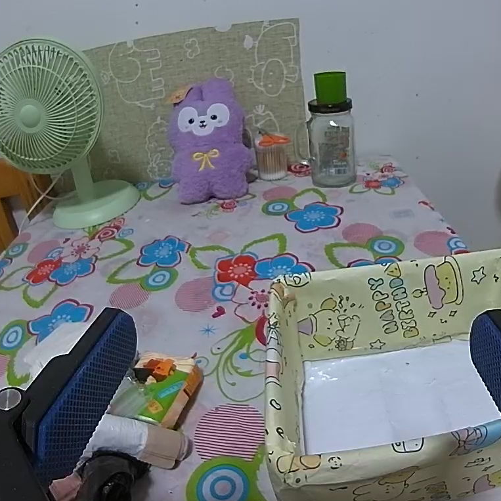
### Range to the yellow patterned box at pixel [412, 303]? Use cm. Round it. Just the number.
30

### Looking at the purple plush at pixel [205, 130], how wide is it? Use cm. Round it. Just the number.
12

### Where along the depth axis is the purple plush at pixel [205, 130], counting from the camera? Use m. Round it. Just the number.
0.65

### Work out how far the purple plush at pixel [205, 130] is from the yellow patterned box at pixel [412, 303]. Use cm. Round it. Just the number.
47

